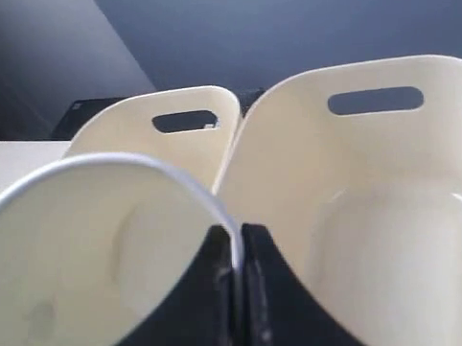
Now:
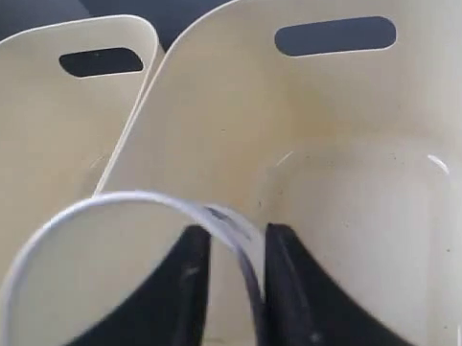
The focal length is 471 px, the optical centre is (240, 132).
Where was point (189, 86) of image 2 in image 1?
[263, 140]
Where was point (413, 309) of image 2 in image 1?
[447, 316]
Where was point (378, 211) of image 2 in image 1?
[414, 239]
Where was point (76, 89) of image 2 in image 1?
[162, 142]
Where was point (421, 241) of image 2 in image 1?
[451, 263]
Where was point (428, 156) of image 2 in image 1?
[452, 194]
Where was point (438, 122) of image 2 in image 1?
[460, 166]
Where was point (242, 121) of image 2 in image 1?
[300, 166]
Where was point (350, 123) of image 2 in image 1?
[387, 168]
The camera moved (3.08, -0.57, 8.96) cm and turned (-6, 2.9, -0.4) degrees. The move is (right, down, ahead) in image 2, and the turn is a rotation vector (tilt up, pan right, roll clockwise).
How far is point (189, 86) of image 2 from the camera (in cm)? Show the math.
Match in image 1: (263, 140)
Lens distortion: small
Without the rotation = (263, 140) rotated by (6, -2.9, 0.4) degrees = (239, 91)
Parallax in x = 239 - 189 = 50 px
Pixels from centre = 239 - 240 = -1 px
Depth = (focal length * move right - pixels from centre * move ahead) / parallax = (471 * 3.08 - (-1) * 8.96) / 50 = (1450.68 - (-8.96)) / 50 = 1459.64 / 50 = 29.2 cm
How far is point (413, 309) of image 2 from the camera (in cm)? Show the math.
Match in image 1: (447, 316)
Lens distortion: small
Without the rotation = (447, 316) rotated by (6, -2.9, 0.4) degrees = (412, 259)
Parallax in y = 259 - 309 = -50 px
Pixels from centre = 259 - 132 = 127 px
Depth = (focal length * move down - pixels from centre * move ahead) / parallax = (471 * (-0.57) - 127 * 8.96) / (-50) = (-268.47 - 1137.92) / (-50) = -1406.39 / (-50) = 28.1 cm
